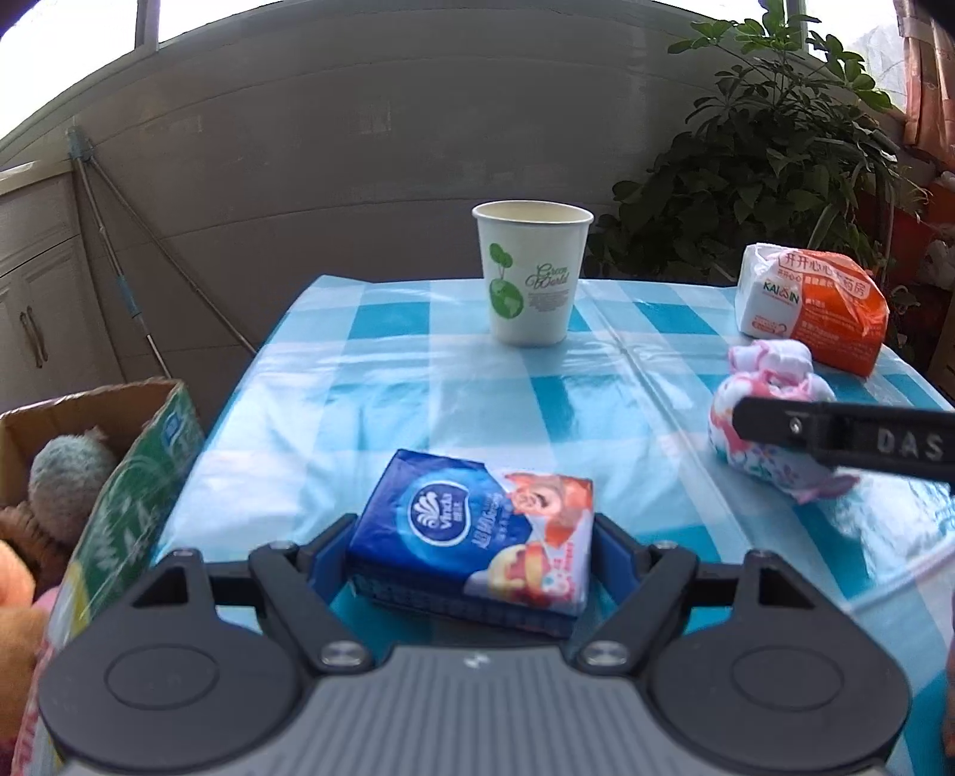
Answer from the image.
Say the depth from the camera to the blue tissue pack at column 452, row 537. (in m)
0.120
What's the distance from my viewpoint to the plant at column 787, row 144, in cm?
53.0
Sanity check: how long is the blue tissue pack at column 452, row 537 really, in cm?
6.7
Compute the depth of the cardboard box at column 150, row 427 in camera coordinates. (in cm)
18.6
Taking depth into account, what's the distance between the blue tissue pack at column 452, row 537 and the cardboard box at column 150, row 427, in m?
0.178
